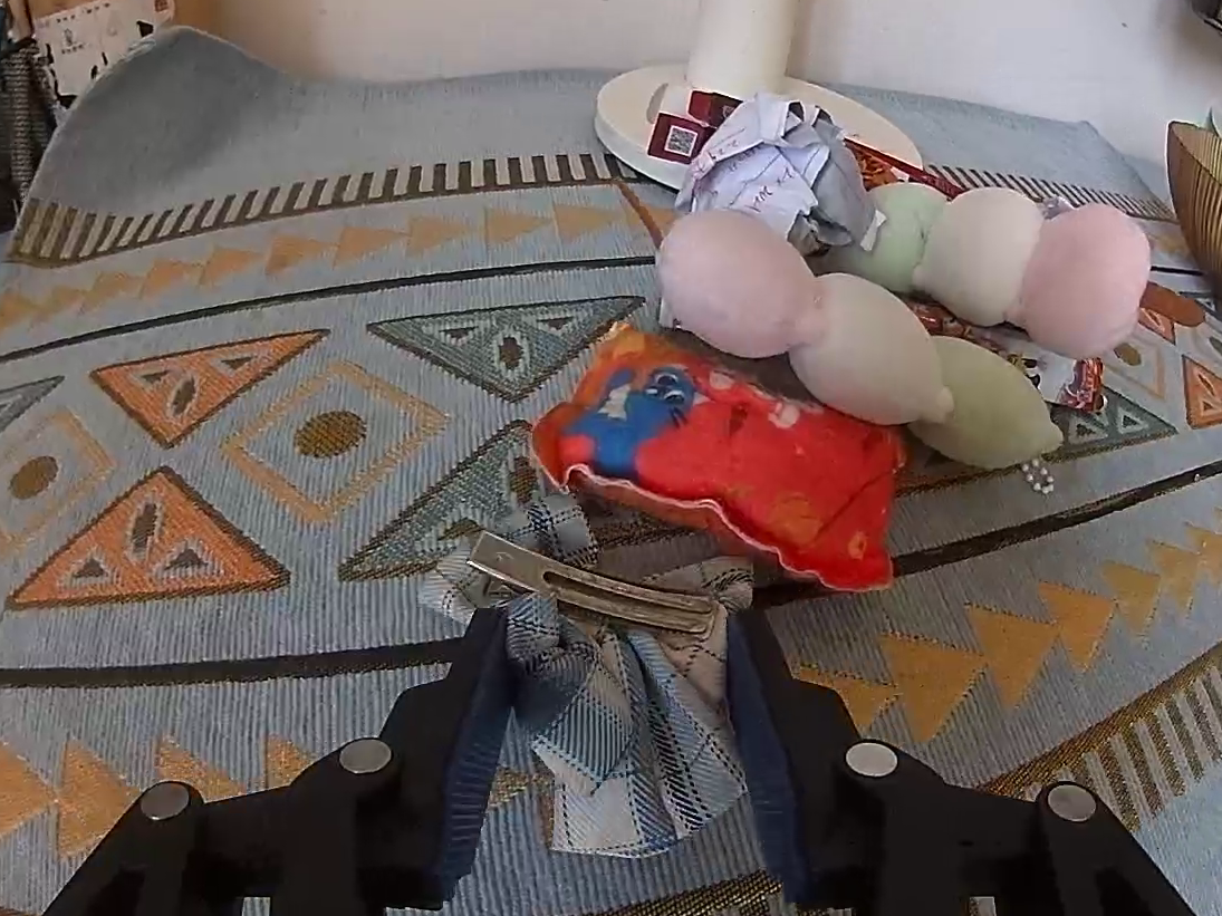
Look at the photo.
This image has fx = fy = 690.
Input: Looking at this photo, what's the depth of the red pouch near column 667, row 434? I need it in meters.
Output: 0.15 m
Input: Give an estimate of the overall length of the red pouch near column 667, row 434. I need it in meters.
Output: 0.08 m
